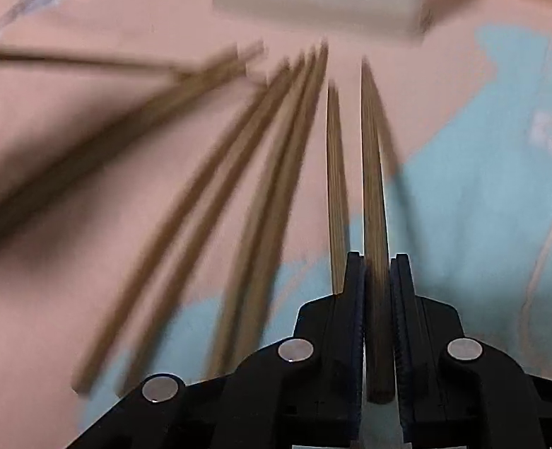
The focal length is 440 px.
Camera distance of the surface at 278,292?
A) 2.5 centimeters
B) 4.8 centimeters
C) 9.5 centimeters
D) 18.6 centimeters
D) 18.6 centimeters
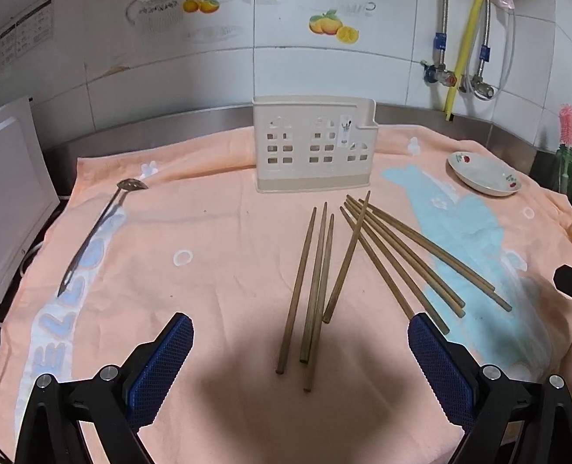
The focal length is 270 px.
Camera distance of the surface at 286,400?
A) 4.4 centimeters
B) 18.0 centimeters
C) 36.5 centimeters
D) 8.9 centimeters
B) 18.0 centimeters
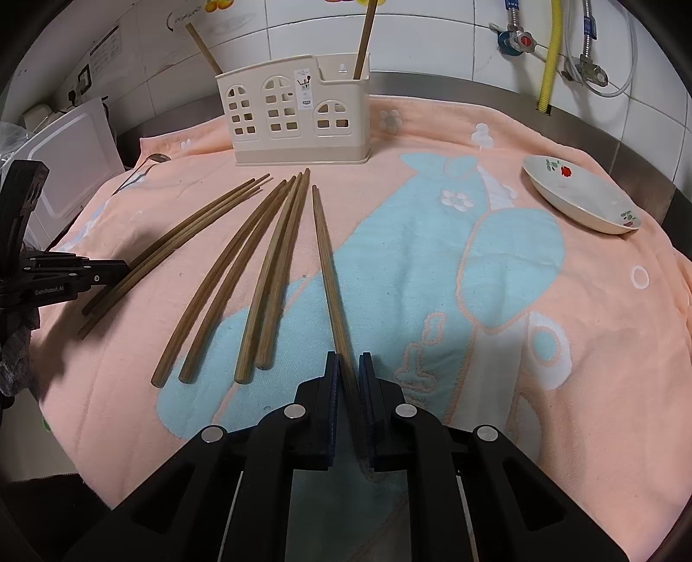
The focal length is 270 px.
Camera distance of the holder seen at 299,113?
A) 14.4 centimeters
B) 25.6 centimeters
B) 25.6 centimeters
